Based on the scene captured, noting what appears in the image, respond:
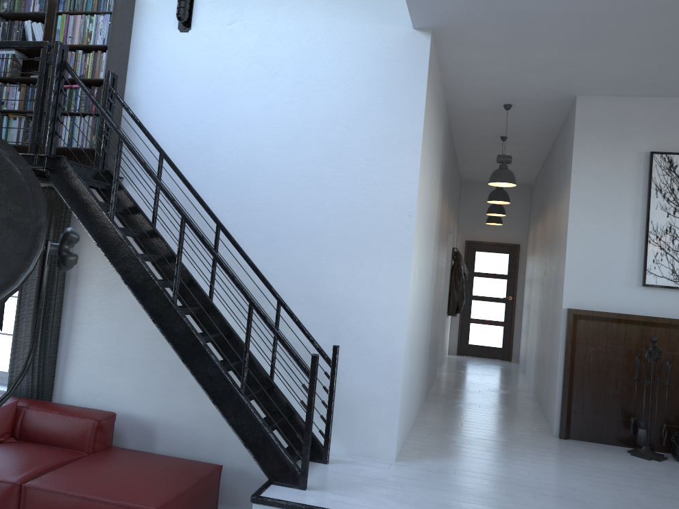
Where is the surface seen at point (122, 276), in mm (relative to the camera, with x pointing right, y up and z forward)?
(-1491, -152, 4193)

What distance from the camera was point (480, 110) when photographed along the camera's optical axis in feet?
22.2

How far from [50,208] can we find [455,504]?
4.01 m

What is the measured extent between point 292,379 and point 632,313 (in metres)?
3.28

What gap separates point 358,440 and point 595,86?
12.7ft

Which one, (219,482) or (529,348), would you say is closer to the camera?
(219,482)

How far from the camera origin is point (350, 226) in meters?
4.72

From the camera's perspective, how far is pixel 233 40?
503 centimetres

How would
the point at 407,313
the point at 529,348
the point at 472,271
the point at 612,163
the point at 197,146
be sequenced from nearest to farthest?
the point at 407,313 < the point at 197,146 < the point at 612,163 < the point at 529,348 < the point at 472,271

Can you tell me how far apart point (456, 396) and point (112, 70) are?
5188mm

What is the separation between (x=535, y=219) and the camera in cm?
992

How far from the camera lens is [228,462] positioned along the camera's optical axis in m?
4.86

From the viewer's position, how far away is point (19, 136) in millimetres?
5185

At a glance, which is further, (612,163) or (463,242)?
(463,242)

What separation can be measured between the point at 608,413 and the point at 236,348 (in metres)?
3.55

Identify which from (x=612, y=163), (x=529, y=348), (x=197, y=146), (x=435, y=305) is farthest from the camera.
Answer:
(x=529, y=348)

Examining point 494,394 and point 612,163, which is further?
point 494,394

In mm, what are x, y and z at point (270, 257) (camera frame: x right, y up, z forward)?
(-551, -24, 4864)

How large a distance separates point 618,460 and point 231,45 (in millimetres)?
4771

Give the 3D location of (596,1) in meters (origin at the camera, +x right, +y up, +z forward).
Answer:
(1.71, 1.68, 3.97)

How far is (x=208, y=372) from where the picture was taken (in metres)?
4.03

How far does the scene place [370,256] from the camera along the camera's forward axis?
4678 mm

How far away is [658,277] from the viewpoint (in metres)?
5.65
